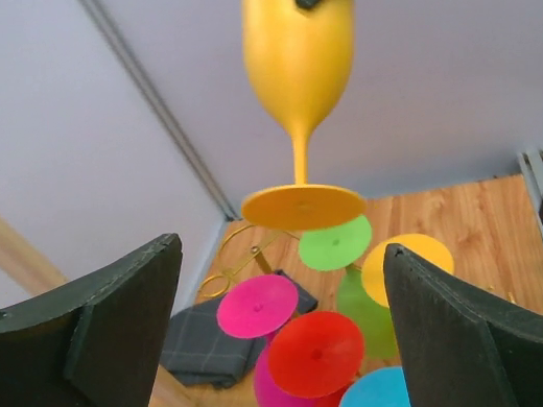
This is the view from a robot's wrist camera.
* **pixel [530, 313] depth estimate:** 8.6 cm.
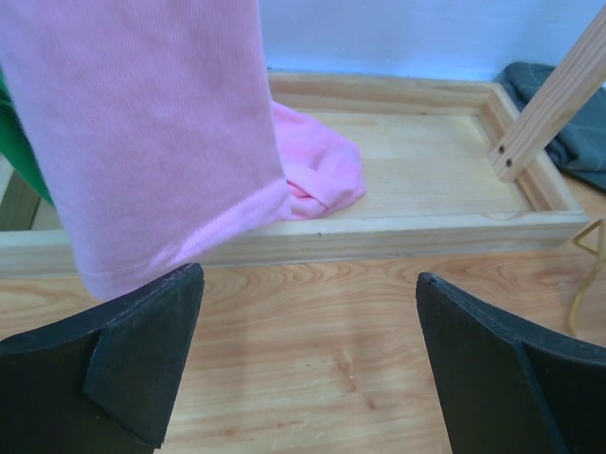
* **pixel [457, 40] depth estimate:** 56.8 cm.
